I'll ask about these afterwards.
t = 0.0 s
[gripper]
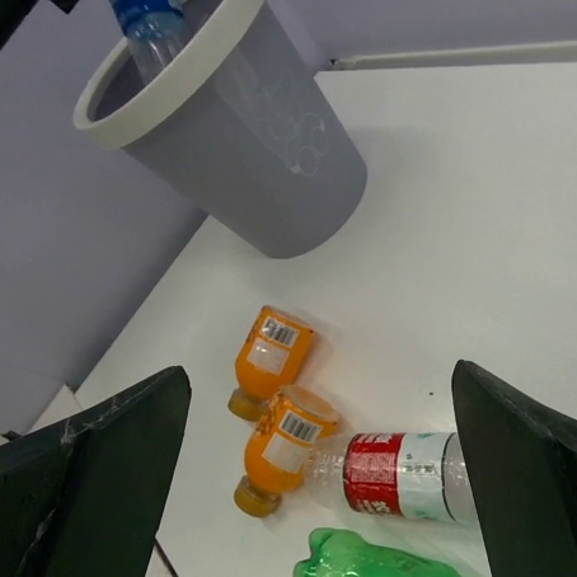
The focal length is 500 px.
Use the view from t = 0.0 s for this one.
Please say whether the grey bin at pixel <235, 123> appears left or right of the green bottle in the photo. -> Left
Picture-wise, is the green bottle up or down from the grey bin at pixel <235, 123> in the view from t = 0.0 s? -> Down
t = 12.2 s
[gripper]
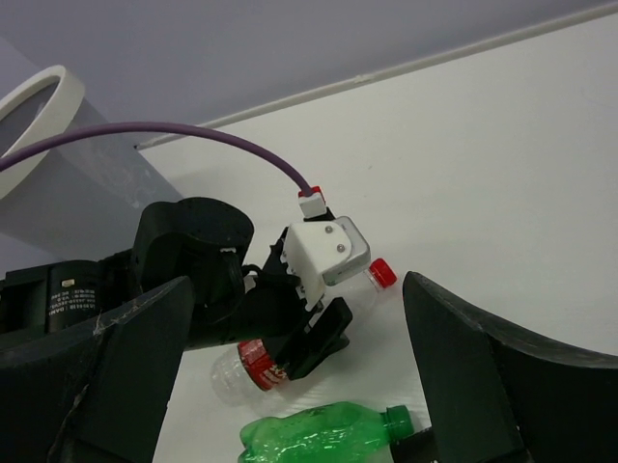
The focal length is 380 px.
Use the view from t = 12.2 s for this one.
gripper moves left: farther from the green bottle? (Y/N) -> Y
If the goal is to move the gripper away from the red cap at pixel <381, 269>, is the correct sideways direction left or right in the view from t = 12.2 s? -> Left
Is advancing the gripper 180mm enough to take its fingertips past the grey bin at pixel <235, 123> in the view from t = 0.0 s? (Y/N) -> N
